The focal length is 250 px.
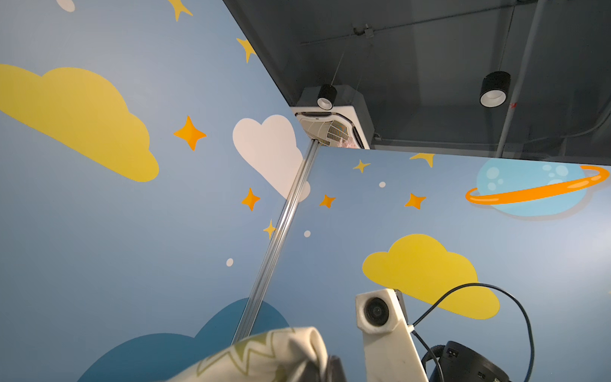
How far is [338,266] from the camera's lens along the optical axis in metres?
0.771

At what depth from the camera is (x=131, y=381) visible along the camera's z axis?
0.561m

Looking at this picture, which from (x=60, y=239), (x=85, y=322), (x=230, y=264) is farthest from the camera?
(x=230, y=264)

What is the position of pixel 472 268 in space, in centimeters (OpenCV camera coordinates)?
(43.8, 19.0, 61.4)

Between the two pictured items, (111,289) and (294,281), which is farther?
(294,281)

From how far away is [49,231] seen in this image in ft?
1.452

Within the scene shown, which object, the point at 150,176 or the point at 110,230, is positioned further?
the point at 150,176

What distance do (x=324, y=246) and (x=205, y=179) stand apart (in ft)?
1.328

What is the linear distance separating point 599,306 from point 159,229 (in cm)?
97.7

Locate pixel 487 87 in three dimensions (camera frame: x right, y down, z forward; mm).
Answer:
(1175, -615, 1634)

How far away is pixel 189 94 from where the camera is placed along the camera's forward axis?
23.82 inches

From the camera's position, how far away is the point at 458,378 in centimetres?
20.9

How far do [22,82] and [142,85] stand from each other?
158 mm

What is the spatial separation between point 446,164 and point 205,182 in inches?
27.21

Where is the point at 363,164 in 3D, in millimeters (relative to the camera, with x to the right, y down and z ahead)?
(205, -80, 882)

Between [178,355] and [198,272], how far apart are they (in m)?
0.214

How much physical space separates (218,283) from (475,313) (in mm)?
693

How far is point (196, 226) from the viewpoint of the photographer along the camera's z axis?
652mm

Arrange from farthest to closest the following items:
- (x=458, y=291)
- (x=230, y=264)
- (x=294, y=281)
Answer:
1. (x=294, y=281)
2. (x=230, y=264)
3. (x=458, y=291)

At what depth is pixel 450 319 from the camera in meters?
0.584

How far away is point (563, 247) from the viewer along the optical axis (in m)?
0.550

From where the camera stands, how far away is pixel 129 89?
1.689 feet

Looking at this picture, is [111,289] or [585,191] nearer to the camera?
[111,289]
